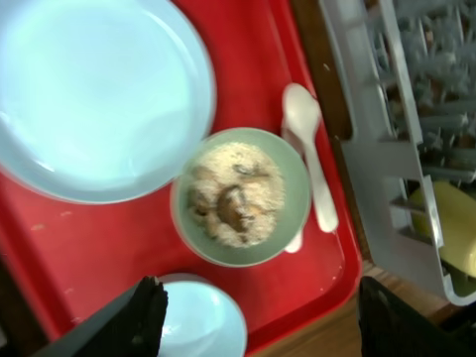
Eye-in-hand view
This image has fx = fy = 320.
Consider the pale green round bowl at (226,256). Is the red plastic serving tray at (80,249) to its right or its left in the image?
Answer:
left
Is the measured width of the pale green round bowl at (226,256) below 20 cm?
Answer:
yes
